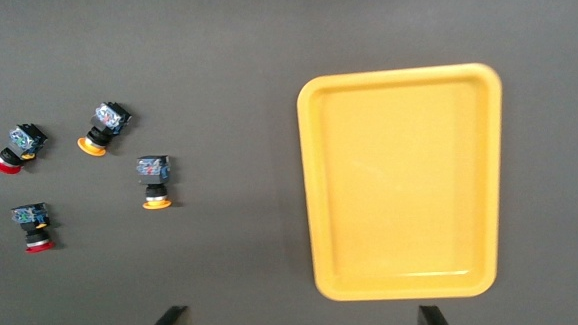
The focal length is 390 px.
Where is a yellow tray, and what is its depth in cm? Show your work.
Location: (401, 144)
Opposite edges: (398, 70), (407, 298)
Apparent size = √((407 - 398)² + (298 - 70)²) = 228 px
True size ≈ 33.3 cm
Depth = focal length × true size / apparent size = 390 × 33.3 / 228 = 57.0 cm
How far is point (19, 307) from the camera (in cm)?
69.2
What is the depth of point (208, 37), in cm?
53.9
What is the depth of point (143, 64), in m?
0.56
